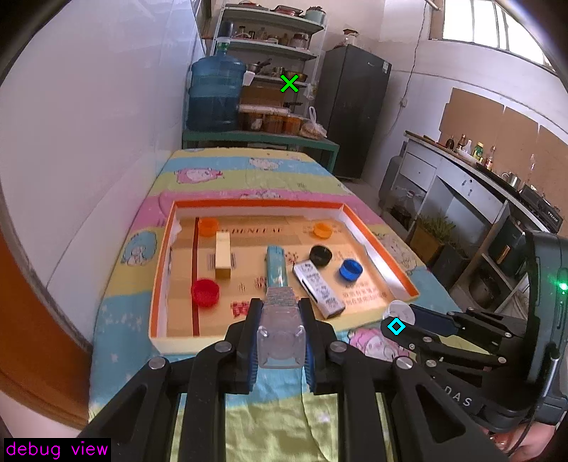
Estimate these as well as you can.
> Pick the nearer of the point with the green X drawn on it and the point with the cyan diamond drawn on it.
the point with the cyan diamond drawn on it
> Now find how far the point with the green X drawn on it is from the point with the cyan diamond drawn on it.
225.7 cm
